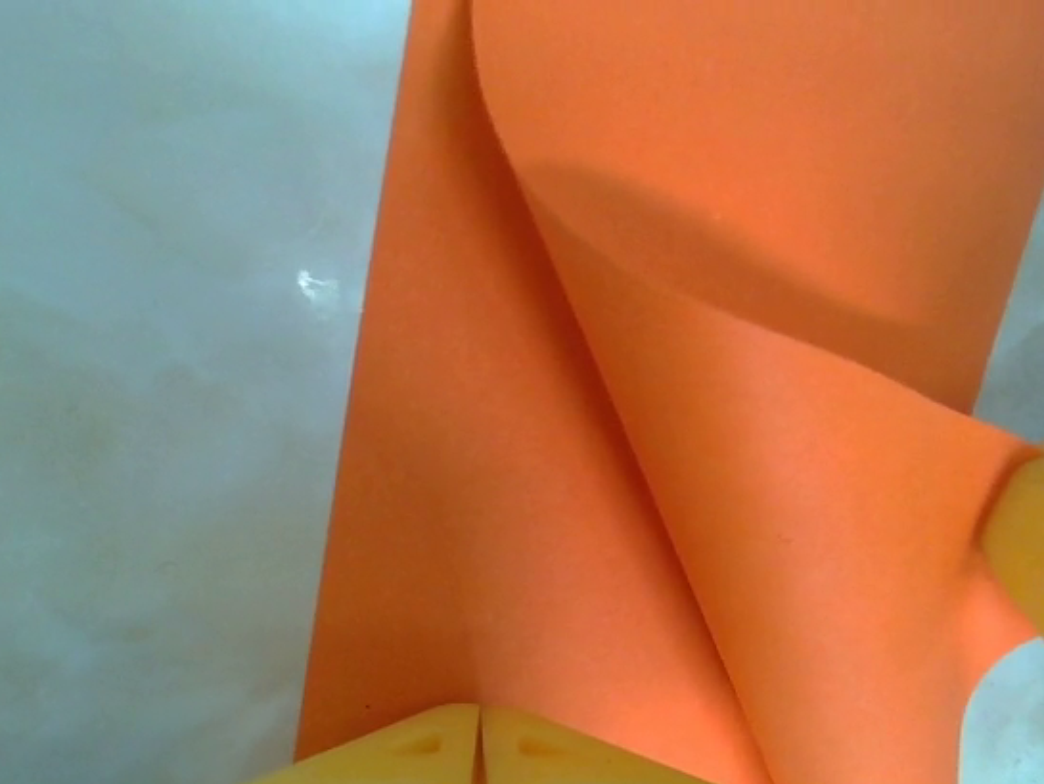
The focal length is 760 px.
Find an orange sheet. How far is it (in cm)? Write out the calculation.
Position in the image: (669, 480)
Edges: (356, 360), (1015, 463)
Span in pixels = sqrt((1015 - 356)^2 + (463 - 360)^2) = 667 px
Physical span ≈ 7.3 cm
Depth = focal length * physical span / span in pixels = 760 * 7.3 / 667 = 8.3 cm
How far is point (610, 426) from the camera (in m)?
0.09
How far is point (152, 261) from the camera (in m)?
0.07
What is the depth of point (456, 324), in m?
0.08
